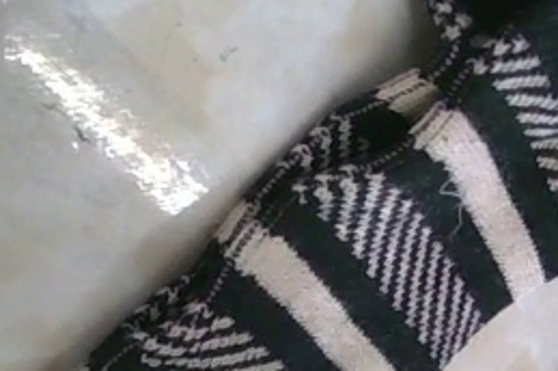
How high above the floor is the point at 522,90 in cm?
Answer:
Relative to the floor, the height of the point at 522,90 is 2.2 cm.
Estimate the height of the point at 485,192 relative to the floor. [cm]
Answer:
Relative to the floor, the height of the point at 485,192 is 2.0 cm.
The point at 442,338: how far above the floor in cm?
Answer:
Measured up from the floor, the point at 442,338 is at 1.9 cm.
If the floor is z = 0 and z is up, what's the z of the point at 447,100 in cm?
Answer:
The point at 447,100 is 1.7 cm above the floor.
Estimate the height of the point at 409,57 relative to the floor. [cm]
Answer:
The point at 409,57 is 0.0 cm above the floor.
